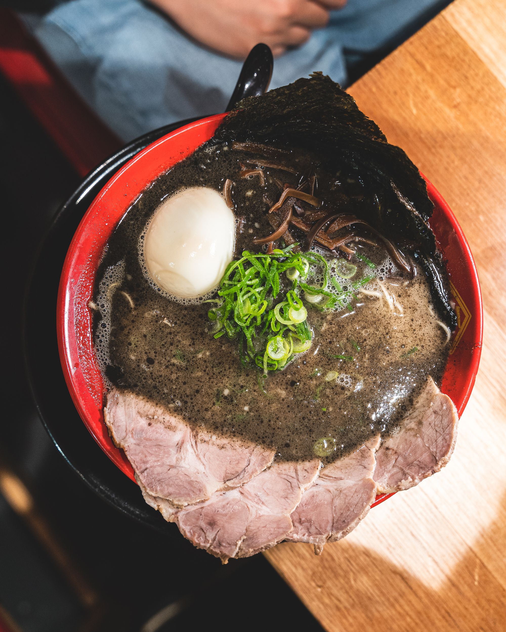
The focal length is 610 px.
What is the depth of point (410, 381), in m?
0.320
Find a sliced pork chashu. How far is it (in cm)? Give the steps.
Pixel: (243, 511)
Edges: (181, 533), (317, 476)
Size in the image = √((317 − 181)² + (533 − 476)²) = 147 px
Actual size ≈ 7.3 cm
Distance = focal length × actual size / size in the image = 610 × 7.3 / 147 = 30.3 cm
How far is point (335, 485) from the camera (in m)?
0.306
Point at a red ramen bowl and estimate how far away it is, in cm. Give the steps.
Pixel: (117, 208)
Edges: (63, 275), (481, 297)
Size in the image = √((481 − 63)² + (297 − 275)²) = 419 px
Actual size ≈ 20.7 cm
Distance = focal length × actual size / size in the image = 610 × 20.7 / 419 = 30.1 cm
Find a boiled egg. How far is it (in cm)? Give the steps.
Pixel: (190, 242)
Edges: (174, 295), (205, 187)
Size in the image = √((205 − 174)² + (295 − 187)²) = 112 px
Actual size ≈ 5.8 cm
Distance = focal length × actual size / size in the image = 610 × 5.8 / 112 = 31.6 cm
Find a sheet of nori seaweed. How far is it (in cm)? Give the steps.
Pixel: (340, 148)
Edges: (249, 97), (431, 213)
Size in the image = √((431 − 249)² + (213 − 97)²) = 216 px
Actual size ≈ 10.7 cm
Distance = focal length × actual size / size in the image = 610 × 10.7 / 216 = 30.2 cm
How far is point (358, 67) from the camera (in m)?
0.448
